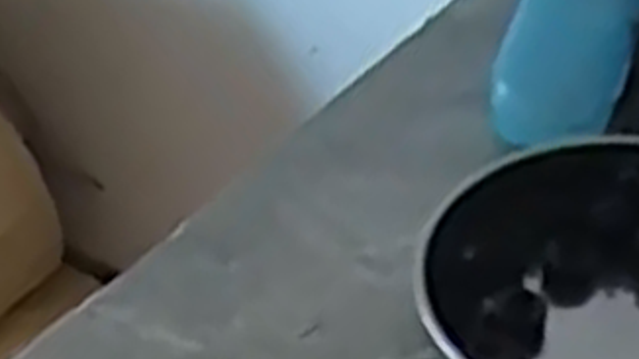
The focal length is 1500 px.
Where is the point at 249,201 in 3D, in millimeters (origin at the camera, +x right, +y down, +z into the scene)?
(-26, 8, 566)

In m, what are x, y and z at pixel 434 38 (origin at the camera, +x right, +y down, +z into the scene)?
(0.050, -0.062, 0.661)

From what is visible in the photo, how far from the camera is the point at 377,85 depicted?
24.83 inches

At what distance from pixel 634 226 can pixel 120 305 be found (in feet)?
0.60

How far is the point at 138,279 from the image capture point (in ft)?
1.78

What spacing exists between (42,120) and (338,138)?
1.05 metres

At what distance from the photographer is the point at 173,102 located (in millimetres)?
1635

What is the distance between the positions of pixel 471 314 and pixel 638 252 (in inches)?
2.83

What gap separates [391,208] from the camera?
0.56 m

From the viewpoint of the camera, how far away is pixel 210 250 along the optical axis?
21.67 inches

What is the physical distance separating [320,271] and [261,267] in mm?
22

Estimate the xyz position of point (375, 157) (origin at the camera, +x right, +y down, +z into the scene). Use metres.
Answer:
(0.022, -0.008, 0.584)

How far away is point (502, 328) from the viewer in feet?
1.65

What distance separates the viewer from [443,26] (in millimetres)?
680

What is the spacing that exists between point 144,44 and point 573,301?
1.11 metres

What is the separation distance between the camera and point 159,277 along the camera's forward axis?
54.5 centimetres

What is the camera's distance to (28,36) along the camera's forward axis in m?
1.54
